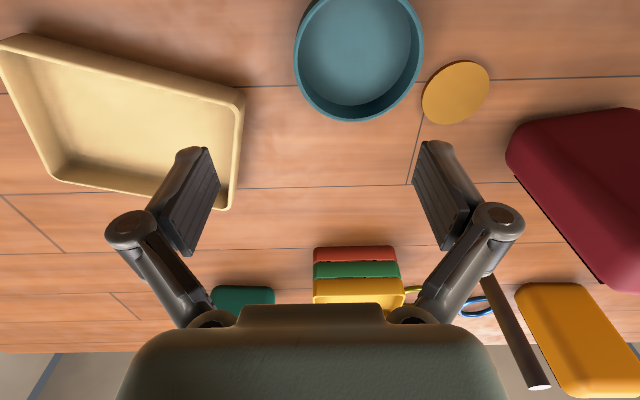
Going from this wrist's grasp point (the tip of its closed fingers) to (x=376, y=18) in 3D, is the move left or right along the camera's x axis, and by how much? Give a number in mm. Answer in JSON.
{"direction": "right", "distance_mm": 41}

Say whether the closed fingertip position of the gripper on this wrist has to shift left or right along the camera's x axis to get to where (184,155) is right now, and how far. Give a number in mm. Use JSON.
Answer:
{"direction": "left", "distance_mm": 56}

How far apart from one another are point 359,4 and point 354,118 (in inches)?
2.92

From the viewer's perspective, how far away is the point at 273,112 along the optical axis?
0.795 feet

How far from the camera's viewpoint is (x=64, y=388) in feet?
6.15

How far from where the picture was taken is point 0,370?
5.092 feet

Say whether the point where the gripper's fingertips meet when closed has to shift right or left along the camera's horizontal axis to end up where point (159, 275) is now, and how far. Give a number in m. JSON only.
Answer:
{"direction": "left", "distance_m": 0.047}

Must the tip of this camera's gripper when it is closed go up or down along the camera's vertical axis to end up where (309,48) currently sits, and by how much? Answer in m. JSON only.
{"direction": "up", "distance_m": 0.093}

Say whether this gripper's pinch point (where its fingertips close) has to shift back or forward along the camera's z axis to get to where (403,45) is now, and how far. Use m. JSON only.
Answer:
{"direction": "forward", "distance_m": 0.069}

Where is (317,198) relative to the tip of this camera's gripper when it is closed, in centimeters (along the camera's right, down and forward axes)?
(0.0, 1.6, 18.0)

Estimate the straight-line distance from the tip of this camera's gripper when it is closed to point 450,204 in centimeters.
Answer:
6.3

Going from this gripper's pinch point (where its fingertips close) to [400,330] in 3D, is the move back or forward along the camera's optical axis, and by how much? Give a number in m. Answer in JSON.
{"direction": "back", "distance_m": 0.080}

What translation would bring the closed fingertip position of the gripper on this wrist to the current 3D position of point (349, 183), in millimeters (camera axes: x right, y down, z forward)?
(34, 0, 164)

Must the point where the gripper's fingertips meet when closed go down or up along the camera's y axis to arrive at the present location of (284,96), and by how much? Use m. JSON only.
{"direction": "up", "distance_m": 0.069}

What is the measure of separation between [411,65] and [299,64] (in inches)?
3.20

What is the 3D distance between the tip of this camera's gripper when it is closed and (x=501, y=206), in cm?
7.8

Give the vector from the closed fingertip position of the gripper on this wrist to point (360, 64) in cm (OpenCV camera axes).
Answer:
(3.3, -8.6, 7.7)

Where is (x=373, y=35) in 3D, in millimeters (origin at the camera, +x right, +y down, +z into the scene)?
(38, -117, 199)

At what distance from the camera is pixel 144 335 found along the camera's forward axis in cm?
58.8

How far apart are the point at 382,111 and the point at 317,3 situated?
8.5 cm
